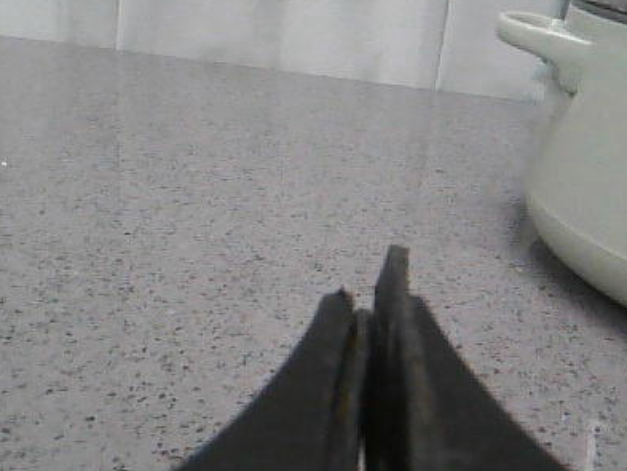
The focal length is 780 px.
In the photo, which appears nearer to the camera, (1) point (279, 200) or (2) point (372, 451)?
(2) point (372, 451)

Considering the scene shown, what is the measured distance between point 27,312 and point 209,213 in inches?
4.98

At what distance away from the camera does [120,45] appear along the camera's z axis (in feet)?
2.546

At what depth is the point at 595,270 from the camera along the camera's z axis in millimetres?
342

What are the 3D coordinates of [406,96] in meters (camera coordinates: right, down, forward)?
(0.087, -0.131, 0.725)

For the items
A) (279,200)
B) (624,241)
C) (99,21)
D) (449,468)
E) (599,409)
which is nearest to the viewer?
(449,468)

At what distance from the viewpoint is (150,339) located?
0.311m

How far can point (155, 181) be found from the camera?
1.527 feet

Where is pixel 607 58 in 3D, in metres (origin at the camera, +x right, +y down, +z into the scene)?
(0.126, -0.076, 0.324)

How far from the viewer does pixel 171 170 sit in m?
0.485

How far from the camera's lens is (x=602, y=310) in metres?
0.361

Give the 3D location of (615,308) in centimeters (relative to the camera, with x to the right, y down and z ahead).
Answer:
(14.2, 3.5, 36.3)

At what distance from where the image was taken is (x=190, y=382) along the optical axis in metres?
0.287

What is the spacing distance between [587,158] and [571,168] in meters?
0.012

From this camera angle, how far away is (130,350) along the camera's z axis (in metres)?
0.303

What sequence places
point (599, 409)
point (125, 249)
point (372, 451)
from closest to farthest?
point (372, 451) → point (599, 409) → point (125, 249)

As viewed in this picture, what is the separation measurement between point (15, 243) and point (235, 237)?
100mm

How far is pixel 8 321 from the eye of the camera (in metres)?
0.315

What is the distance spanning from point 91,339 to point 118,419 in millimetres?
51

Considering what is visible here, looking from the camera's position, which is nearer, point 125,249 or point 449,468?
point 449,468

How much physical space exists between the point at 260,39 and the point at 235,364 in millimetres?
526

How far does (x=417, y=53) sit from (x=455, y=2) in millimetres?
62

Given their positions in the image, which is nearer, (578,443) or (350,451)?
(350,451)
